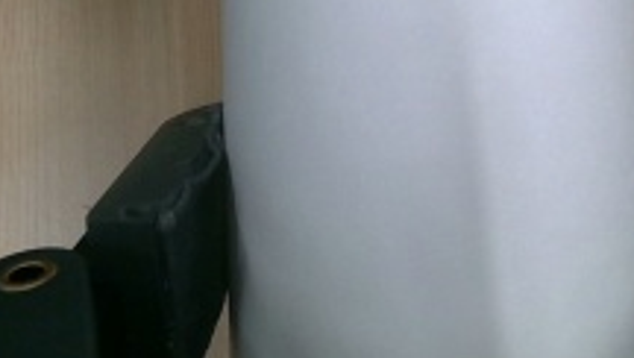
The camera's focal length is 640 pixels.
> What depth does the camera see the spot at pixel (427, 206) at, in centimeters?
Roughly 6.8 cm.
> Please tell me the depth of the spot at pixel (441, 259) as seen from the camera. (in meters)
Roughly 0.068 m.
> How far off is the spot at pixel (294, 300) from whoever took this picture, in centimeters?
Roughly 7.4 cm.
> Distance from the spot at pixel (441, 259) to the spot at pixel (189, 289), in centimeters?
Roughly 2.8 cm.
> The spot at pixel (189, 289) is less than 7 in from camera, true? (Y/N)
Y.
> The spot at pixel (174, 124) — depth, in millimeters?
Roughly 90 mm.
